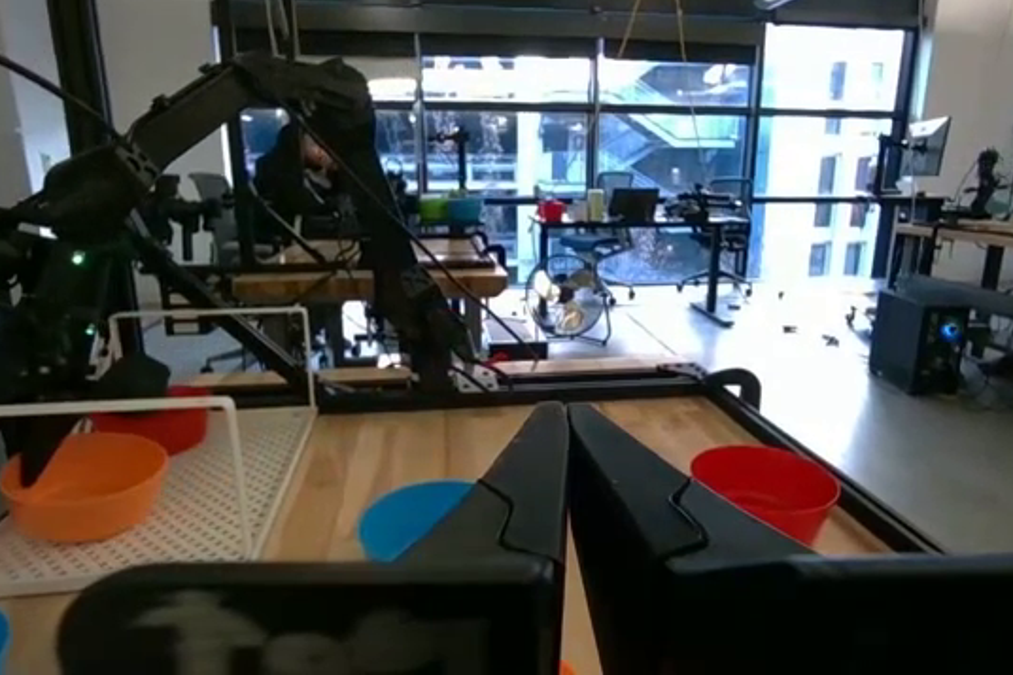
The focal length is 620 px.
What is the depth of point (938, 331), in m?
3.299
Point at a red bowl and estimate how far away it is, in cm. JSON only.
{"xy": [176, 428], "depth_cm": 65.2}
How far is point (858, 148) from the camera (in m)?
5.038
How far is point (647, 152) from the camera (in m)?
4.941
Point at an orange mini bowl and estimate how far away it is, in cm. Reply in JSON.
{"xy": [89, 469], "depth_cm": 54.5}
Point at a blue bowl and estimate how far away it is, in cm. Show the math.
Pixel: (403, 515)
Endpoints: (363, 548), (447, 481)
Apparent span = √((447 - 363)² + (548 - 481)²) = 107 px
Actual span ≈ 8.6 cm
Depth = focal length × actual span / apparent span = 620 × 8.6 / 107 = 49.8 cm
